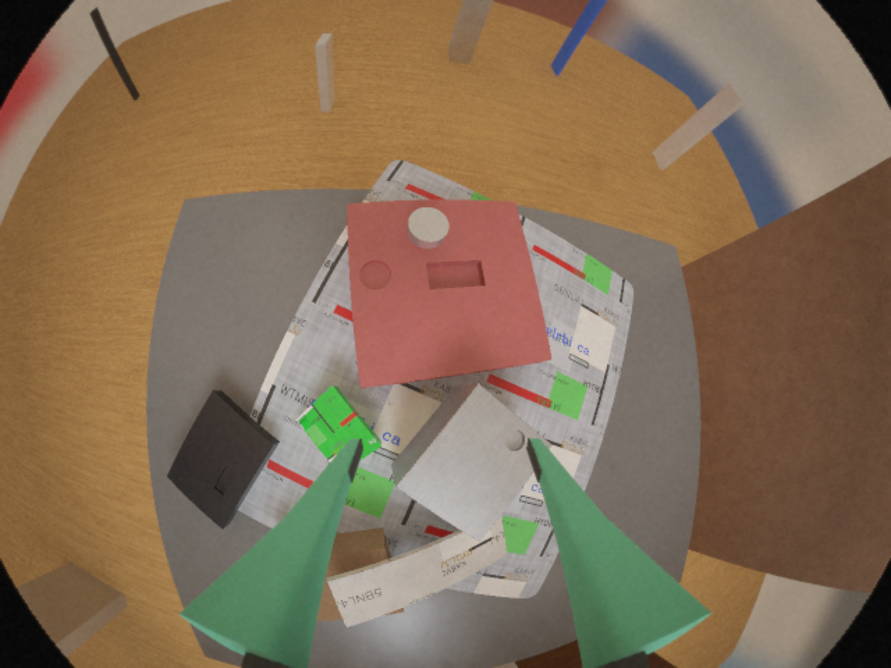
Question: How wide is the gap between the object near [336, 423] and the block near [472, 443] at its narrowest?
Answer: 20 millimetres

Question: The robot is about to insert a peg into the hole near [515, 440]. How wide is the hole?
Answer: 16 millimetres

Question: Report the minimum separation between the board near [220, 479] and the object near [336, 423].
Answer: 25 millimetres

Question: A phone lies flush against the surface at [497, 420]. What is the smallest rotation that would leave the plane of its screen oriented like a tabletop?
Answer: 0°

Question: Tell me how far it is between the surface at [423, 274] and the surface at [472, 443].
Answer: 144 millimetres

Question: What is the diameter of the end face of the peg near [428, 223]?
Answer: 36 millimetres

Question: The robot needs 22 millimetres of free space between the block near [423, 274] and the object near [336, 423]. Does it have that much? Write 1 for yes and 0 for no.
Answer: 0

